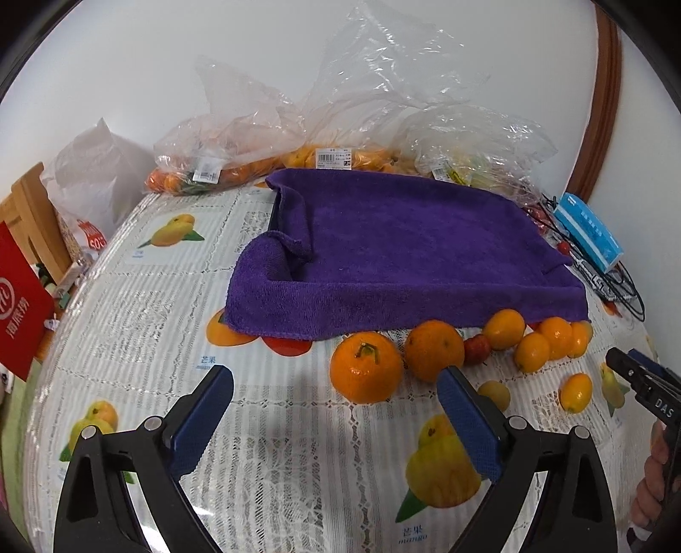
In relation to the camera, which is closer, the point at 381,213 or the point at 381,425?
the point at 381,425

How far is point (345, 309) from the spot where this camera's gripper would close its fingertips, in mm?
50

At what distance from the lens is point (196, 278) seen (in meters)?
0.212

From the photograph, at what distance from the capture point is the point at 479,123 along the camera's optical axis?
0.790ft

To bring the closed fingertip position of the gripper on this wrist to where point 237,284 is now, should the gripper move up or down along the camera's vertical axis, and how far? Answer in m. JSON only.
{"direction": "up", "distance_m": 0.043}

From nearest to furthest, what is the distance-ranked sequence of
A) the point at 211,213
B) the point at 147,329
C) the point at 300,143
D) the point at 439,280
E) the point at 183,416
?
the point at 183,416 < the point at 147,329 < the point at 439,280 < the point at 300,143 < the point at 211,213

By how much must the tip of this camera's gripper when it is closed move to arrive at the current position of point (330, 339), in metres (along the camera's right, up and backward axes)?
(-0.004, 0.004, -0.054)

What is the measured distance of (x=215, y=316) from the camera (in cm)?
18.8

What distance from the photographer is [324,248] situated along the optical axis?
244 mm

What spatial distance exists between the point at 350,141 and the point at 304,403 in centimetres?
34.3

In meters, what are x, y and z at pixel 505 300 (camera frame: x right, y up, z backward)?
(0.139, -0.004, -0.184)

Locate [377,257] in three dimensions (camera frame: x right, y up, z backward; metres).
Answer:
(0.039, 0.036, -0.242)

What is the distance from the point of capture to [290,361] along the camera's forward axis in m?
0.170

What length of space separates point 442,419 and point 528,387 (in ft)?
0.294

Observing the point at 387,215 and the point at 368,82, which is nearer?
the point at 368,82

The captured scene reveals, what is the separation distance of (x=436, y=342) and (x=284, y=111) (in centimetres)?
27.3

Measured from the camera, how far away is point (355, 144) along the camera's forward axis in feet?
1.102

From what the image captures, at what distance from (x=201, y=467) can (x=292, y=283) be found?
0.129 metres

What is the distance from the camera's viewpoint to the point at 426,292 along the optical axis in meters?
0.173

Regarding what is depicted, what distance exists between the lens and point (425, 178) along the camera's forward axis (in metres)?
0.314

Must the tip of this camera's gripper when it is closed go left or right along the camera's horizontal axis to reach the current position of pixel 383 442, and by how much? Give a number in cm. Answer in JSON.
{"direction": "right", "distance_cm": 2.8}

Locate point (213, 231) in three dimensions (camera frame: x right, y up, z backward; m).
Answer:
(-0.136, 0.070, -0.260)

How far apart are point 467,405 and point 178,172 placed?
391 mm

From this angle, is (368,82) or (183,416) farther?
(368,82)

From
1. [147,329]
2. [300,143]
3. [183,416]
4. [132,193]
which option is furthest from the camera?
[132,193]

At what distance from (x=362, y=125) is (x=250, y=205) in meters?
0.186

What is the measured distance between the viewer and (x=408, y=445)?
0.136m
